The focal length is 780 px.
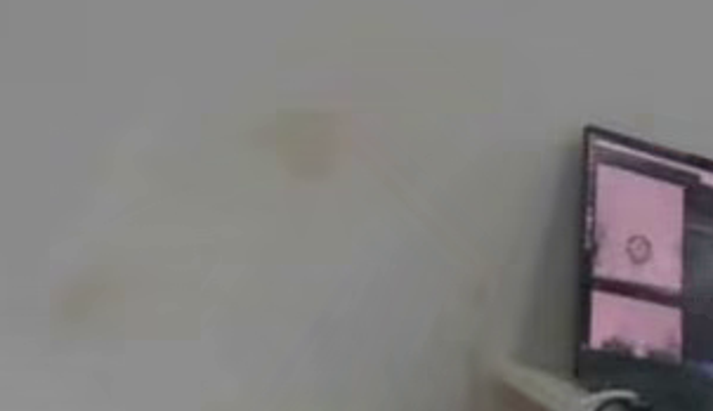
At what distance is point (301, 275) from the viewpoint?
74.8 cm

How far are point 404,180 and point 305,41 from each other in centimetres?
16.4

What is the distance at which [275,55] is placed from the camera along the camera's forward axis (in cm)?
74.0

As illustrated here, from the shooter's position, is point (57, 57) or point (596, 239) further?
point (596, 239)

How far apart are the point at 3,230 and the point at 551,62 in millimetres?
557

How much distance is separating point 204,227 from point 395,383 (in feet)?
0.806

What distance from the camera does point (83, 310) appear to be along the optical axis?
69.0 centimetres

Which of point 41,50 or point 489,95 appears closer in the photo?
point 41,50

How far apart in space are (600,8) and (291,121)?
35.8cm

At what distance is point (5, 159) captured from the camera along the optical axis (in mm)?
675

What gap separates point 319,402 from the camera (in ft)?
2.472

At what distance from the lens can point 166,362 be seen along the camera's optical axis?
0.711 metres

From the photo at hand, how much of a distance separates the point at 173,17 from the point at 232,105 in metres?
0.093

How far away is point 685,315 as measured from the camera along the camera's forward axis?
2.549 feet

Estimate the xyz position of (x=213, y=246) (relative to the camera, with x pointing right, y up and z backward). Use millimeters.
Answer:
(-133, -39, -724)

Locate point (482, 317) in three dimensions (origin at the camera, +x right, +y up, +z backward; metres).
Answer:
(0.131, -0.117, -0.802)

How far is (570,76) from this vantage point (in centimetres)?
82.8

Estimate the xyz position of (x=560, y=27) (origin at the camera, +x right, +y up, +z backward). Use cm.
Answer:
(21.3, 18.5, -82.5)

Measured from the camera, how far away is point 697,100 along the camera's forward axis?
0.873 m

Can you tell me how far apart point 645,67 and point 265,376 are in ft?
1.712

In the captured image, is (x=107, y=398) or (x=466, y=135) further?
(x=466, y=135)
